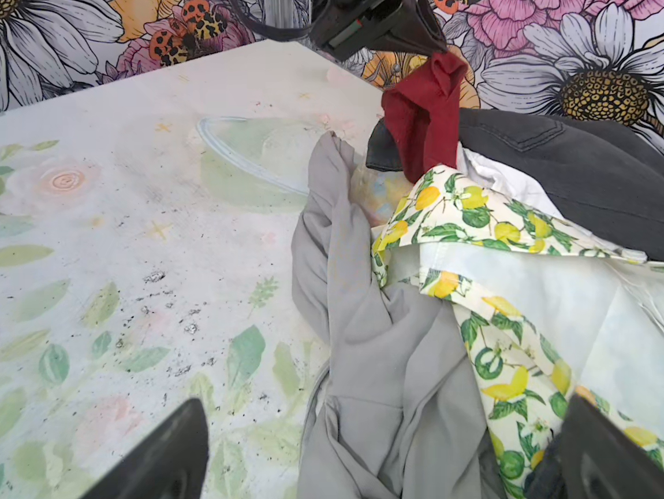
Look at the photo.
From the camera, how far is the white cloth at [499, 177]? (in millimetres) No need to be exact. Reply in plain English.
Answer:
From the viewpoint of this photo, the white cloth at [499, 177] is 318 millimetres away.
